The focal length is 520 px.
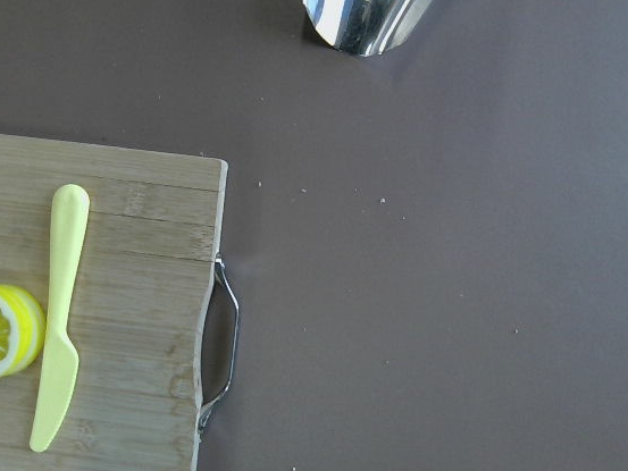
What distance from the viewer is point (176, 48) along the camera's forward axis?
0.336 m

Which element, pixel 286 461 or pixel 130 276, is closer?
pixel 130 276

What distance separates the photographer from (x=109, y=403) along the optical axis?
336mm

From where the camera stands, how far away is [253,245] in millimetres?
345

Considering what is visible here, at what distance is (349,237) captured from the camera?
344 millimetres

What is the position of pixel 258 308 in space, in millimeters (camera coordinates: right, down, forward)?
(-37, 48, 348)

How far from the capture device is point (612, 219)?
1.123 feet

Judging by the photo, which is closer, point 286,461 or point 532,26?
point 532,26

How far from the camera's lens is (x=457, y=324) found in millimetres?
348

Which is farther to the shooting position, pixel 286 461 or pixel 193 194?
pixel 286 461

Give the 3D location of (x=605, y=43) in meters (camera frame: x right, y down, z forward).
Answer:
(0.185, -0.122, 0.334)

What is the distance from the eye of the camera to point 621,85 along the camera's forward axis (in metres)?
0.336

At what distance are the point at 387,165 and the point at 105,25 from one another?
205mm

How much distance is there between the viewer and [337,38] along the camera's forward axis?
1.065ft

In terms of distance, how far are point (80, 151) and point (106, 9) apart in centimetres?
9.6

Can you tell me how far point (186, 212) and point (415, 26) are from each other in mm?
187

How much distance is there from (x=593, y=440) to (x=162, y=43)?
38.4cm

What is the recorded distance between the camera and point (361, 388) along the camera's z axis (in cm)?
35.2

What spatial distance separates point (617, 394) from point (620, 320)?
0.161ft

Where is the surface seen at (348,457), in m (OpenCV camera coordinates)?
(0.023, 0.148, 0.355)

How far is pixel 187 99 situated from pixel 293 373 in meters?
0.194
